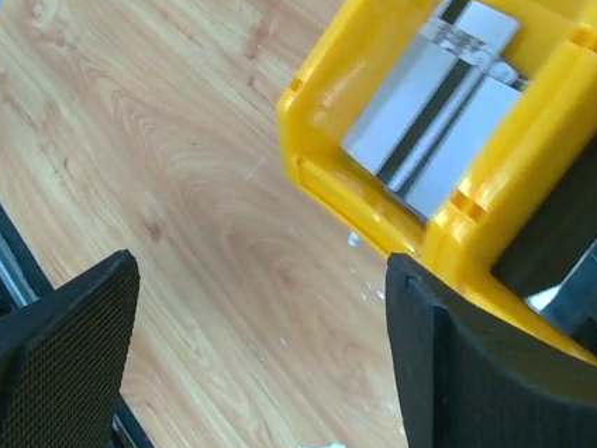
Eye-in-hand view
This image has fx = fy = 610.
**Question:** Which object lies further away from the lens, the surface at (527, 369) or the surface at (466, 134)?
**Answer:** Of the surface at (527, 369) and the surface at (466, 134), the one sitting further away is the surface at (466, 134).

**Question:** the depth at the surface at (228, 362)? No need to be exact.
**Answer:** The surface at (228, 362) has a depth from the camera of 435 mm.

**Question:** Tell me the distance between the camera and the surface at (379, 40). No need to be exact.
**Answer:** From where the picture was taken, the surface at (379, 40) is about 348 mm away.

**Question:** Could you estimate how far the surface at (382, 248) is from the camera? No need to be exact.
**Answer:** Seen from the camera, the surface at (382, 248) lies at a depth of 348 mm.

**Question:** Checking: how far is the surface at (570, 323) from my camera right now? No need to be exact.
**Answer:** From where the picture was taken, the surface at (570, 323) is about 310 mm away.

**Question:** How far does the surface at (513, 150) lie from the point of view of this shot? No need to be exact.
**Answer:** The camera's distance to the surface at (513, 150) comes out to 270 mm.

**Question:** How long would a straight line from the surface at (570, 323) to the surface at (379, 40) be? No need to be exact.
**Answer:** The vector from the surface at (570, 323) to the surface at (379, 40) has a length of 185 mm.

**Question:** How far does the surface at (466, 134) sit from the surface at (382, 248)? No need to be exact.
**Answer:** The actual distance between the surface at (382, 248) and the surface at (466, 134) is close to 80 mm.

